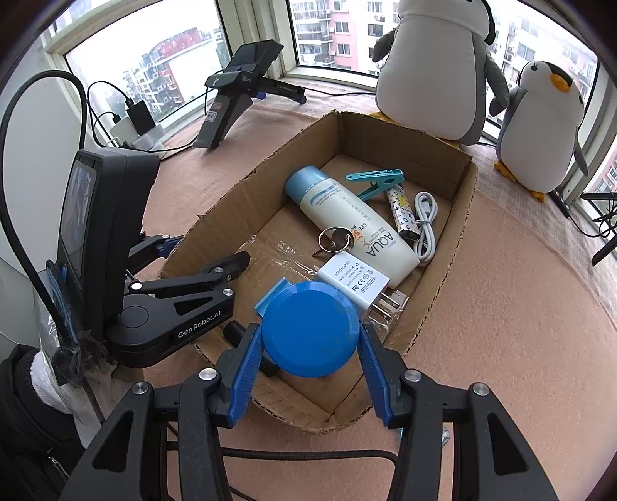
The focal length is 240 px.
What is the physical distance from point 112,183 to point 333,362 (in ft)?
0.40

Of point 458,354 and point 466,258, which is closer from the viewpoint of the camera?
point 458,354

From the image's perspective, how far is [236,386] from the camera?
0.07m

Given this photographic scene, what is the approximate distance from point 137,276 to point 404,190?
32.3cm

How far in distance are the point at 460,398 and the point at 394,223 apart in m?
0.18

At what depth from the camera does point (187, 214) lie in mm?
264

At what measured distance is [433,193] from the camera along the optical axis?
0.757 feet

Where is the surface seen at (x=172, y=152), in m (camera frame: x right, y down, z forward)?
(-0.252, -0.211, 0.348)

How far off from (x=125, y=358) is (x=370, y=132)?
0.952 ft

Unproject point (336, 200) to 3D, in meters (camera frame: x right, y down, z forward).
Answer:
(0.024, -0.058, 0.202)

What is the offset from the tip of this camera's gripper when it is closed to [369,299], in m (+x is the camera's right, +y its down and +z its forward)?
(0.040, -0.015, 0.031)

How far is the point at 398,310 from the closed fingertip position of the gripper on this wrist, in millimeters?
86

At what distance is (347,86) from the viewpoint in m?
0.40

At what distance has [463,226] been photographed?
139mm

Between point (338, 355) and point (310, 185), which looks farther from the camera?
point (310, 185)

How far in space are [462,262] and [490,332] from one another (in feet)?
0.24

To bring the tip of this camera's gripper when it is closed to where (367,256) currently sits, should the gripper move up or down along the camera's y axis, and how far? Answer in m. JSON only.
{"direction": "up", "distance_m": 0.045}

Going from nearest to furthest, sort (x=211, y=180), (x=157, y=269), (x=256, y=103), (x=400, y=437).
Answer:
1. (x=400, y=437)
2. (x=157, y=269)
3. (x=211, y=180)
4. (x=256, y=103)

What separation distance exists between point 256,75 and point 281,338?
1.216 ft

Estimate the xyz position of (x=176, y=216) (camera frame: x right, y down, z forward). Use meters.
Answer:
(-0.170, -0.066, 0.267)

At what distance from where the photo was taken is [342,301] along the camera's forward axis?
112mm

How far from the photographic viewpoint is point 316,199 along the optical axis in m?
0.21

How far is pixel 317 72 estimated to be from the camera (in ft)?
1.38

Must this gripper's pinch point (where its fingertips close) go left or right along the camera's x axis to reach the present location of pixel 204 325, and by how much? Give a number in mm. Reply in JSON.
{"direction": "left", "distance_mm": 63}

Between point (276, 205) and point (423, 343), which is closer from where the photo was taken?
point (423, 343)

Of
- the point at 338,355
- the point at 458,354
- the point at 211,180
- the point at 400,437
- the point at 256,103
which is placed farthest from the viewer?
the point at 256,103

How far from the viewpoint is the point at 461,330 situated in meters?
0.17
